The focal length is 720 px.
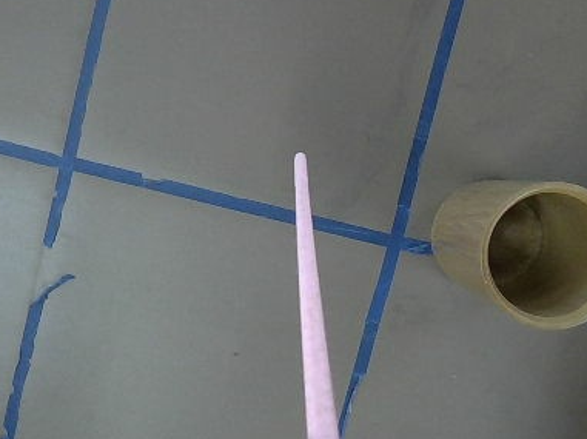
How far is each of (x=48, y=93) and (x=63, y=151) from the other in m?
0.043

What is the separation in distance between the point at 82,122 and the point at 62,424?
0.225 m

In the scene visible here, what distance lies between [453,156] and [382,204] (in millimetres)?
61

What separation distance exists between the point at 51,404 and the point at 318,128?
0.285m

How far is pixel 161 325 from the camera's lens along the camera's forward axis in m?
0.525

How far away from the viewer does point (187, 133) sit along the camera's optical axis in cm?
51.6

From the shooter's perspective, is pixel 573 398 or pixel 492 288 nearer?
pixel 492 288

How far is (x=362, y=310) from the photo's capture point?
0.527 m

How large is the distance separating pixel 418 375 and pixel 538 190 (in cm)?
19.1

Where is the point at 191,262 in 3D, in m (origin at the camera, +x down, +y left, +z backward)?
(0.032, 0.075, -0.522)

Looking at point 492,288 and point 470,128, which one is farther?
point 470,128

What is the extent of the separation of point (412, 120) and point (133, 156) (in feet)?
0.662

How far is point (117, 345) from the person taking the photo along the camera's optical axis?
1.723 feet

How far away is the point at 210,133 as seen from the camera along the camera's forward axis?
516mm

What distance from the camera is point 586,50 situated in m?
0.518

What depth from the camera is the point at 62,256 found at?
1.706ft

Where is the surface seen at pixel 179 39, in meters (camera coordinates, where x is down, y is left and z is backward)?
(-0.128, 0.081, -0.511)

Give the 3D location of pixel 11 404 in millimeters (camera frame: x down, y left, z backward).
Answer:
(138, 211, -526)

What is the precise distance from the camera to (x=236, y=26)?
51.2cm

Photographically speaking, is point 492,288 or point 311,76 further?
point 311,76

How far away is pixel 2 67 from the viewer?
0.510 meters
